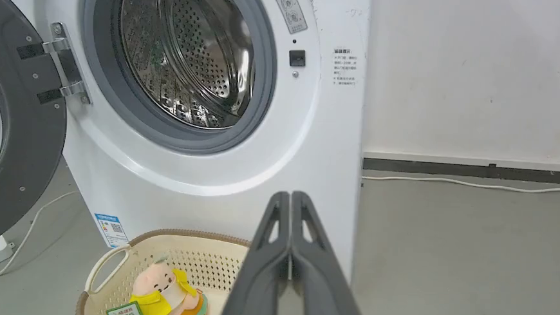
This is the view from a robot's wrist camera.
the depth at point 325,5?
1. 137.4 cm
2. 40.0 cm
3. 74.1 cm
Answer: 2
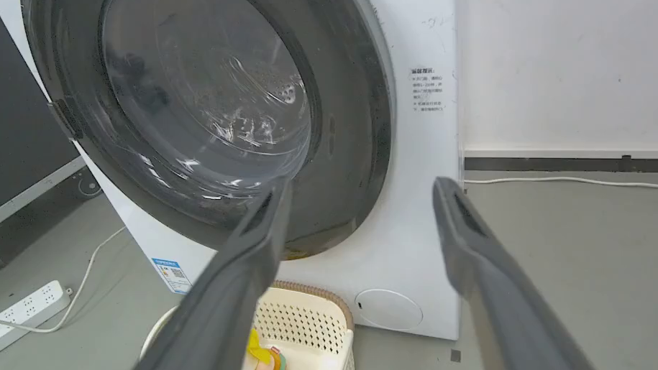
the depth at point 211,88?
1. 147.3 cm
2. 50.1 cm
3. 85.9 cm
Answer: 2
